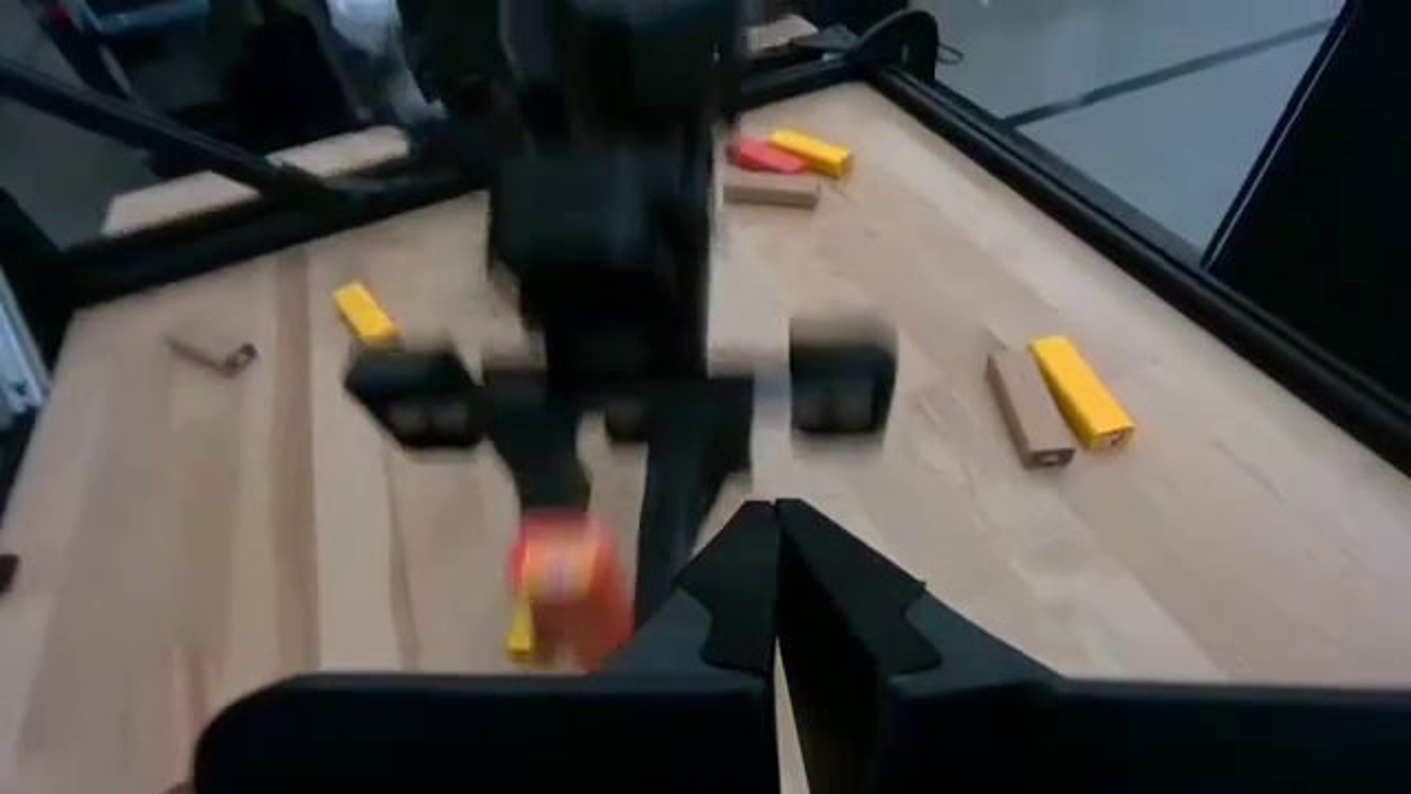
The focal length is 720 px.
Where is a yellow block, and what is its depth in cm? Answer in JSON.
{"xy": [1099, 420], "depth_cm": 37.8}
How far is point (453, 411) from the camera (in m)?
0.254
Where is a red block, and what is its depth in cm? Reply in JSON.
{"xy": [752, 155], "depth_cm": 59.2}
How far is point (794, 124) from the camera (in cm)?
64.9
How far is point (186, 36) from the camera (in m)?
2.115
